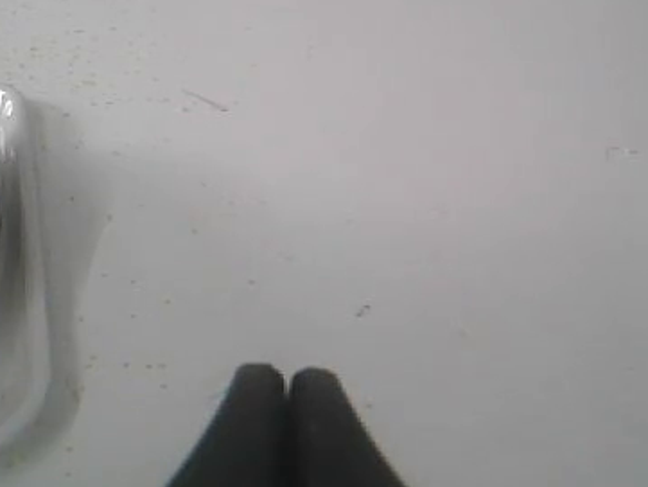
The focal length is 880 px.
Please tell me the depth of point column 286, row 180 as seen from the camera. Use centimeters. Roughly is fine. Roughly 43 centimetres
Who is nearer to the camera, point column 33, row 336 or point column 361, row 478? Point column 361, row 478
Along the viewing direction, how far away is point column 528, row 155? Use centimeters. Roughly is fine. Roughly 44 centimetres
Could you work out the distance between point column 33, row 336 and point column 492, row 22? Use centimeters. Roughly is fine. Roughly 34 centimetres
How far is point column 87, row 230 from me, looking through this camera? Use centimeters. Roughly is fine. Roughly 40 centimetres
